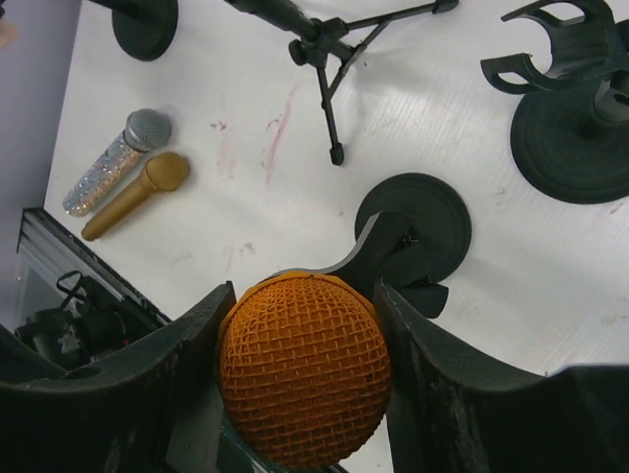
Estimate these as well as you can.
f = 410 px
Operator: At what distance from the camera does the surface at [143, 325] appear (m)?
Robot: 0.614 meters
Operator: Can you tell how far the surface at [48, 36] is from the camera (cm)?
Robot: 62.6 centimeters
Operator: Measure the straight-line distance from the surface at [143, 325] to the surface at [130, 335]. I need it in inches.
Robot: 1.4 inches
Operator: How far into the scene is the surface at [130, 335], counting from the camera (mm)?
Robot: 628 millimeters
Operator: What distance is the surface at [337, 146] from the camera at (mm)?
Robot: 412 millimeters
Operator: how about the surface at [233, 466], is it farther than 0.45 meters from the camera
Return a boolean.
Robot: true
